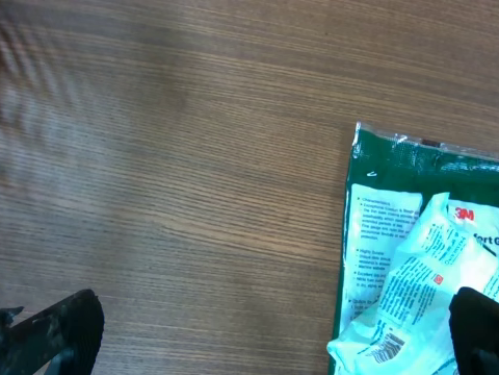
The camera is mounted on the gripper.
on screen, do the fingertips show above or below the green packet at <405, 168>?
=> In the picture, the fingertips are below the green packet at <405, 168>.
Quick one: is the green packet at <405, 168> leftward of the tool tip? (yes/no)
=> no
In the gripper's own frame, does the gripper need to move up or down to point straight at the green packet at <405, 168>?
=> The gripper should go down.
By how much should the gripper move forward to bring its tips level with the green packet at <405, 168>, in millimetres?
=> The green packet at <405, 168> is 157 mm ahead.
